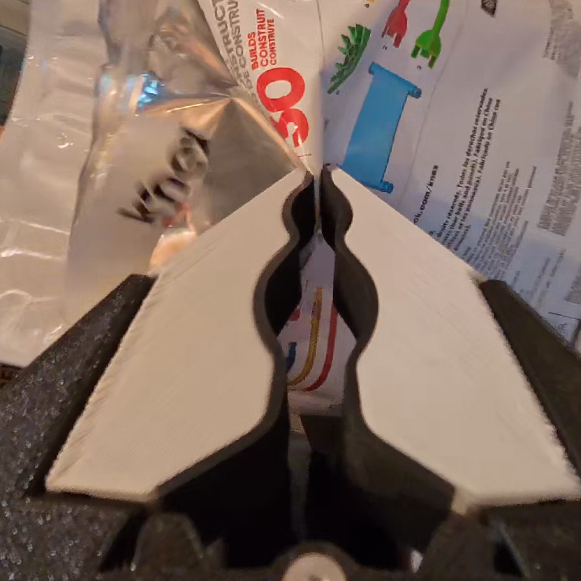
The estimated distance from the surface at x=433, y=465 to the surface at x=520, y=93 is 138 mm.
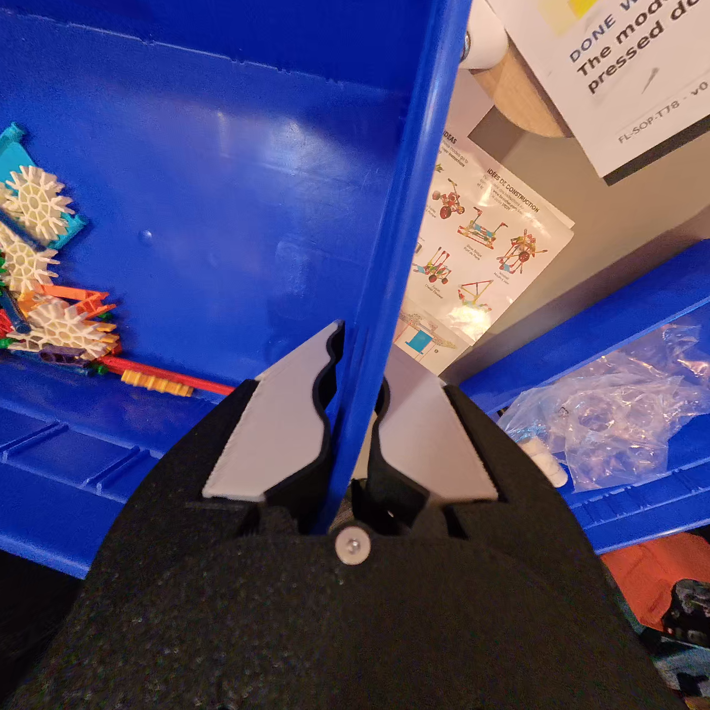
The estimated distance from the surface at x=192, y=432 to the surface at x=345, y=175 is 137 mm.
